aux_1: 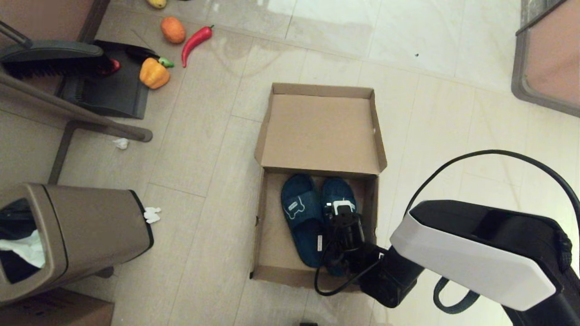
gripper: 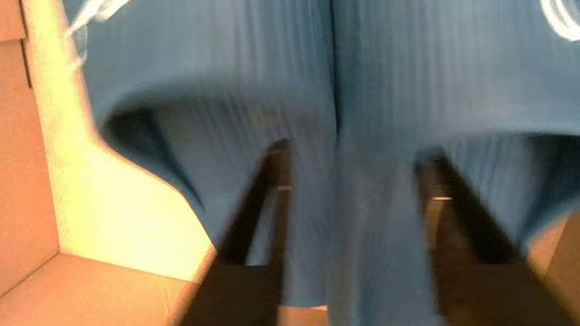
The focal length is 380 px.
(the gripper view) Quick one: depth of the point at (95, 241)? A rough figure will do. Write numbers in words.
thirty-three centimetres
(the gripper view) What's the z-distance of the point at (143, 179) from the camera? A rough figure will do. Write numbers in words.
thirty-one centimetres
